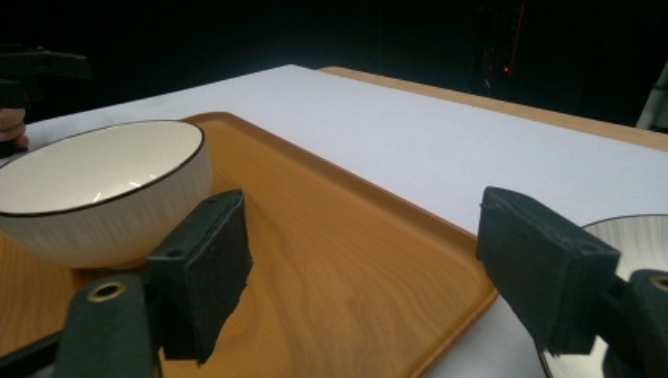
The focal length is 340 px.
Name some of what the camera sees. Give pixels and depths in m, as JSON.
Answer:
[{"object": "plate", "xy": [630, 237], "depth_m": 0.171}, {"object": "bowl", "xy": [103, 189], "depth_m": 0.237}]

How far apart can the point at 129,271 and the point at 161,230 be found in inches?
1.84

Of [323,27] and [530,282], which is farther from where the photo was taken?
[323,27]

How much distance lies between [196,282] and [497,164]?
284 millimetres

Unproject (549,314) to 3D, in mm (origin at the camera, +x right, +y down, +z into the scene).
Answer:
(44, 26, 70)

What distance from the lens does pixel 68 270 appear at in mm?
210

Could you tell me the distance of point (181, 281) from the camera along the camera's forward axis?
64mm

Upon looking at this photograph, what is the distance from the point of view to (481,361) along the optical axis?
0.149 m

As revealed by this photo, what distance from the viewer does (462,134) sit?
1.145 feet

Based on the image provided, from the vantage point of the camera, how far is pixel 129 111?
19.43 inches

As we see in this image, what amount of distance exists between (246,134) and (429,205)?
0.724 ft

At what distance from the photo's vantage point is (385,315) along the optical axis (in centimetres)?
16.7

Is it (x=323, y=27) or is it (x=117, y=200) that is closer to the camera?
(x=117, y=200)

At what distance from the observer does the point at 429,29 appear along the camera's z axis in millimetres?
1444

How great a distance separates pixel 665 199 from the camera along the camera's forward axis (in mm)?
235

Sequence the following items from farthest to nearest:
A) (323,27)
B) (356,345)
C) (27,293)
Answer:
(323,27)
(27,293)
(356,345)

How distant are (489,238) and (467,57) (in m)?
1.589

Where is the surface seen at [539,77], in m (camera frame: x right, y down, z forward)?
(1.005, -0.541, 1.658)
